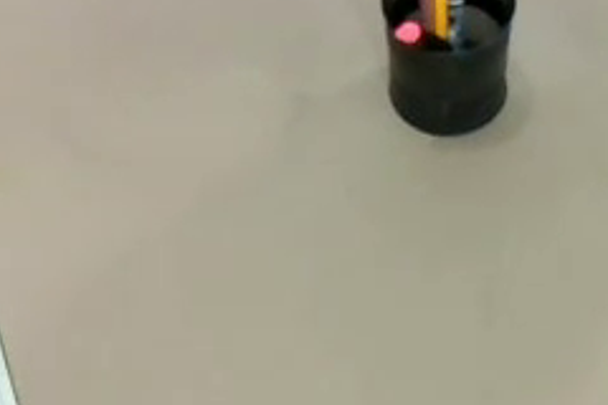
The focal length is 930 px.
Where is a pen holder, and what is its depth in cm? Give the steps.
Pixel: (449, 84)
Endpoints: (389, 50), (508, 40)
Span in pixels = sqrt((508 - 389)^2 + (50 - 40)^2) = 119 px
Real span ≈ 7.2 cm
Depth = focal length * real span / span in pixels = 930 * 7.2 / 119 = 56.3 cm
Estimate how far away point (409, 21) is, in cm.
53.3
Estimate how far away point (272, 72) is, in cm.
64.0
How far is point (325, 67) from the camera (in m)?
0.641
